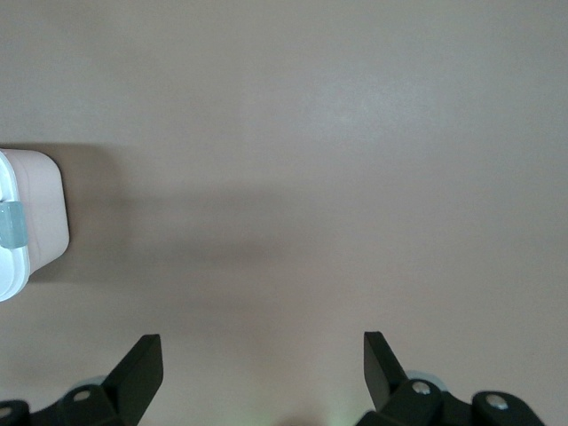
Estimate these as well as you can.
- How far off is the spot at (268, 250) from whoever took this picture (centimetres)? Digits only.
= 61.9
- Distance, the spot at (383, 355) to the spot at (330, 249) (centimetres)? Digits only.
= 48.6
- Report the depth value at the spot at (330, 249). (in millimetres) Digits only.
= 612
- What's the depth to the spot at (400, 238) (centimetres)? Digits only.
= 60.1
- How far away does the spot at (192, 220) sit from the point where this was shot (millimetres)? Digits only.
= 614
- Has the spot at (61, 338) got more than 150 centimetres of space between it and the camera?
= Nope.
